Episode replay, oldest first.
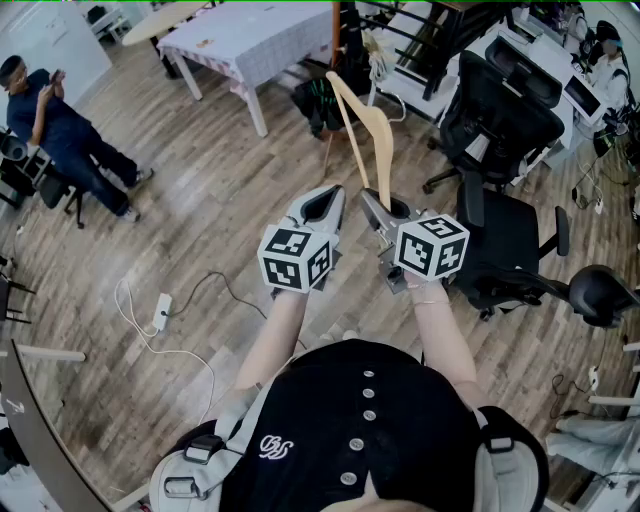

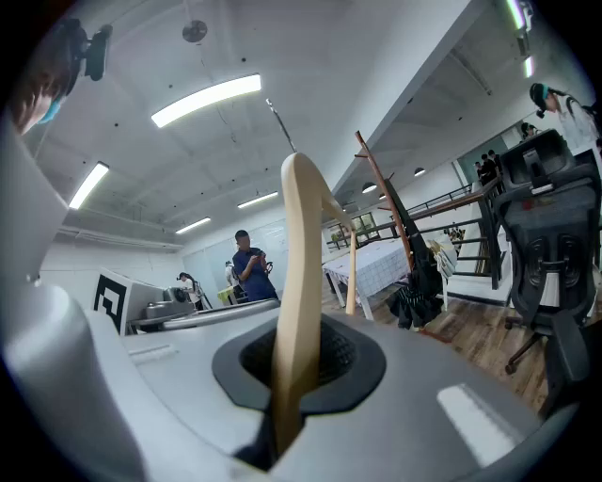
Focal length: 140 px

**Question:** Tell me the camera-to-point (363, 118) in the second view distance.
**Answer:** ~1.47 meters.

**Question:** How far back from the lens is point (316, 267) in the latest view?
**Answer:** ~0.09 meters.

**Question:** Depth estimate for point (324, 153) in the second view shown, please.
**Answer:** ~2.92 meters.

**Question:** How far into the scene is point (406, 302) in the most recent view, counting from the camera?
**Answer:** ~0.71 meters.

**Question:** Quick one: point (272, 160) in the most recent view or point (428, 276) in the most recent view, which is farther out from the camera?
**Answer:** Point (272, 160) in the most recent view.

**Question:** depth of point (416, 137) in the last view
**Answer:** ~3.08 meters.

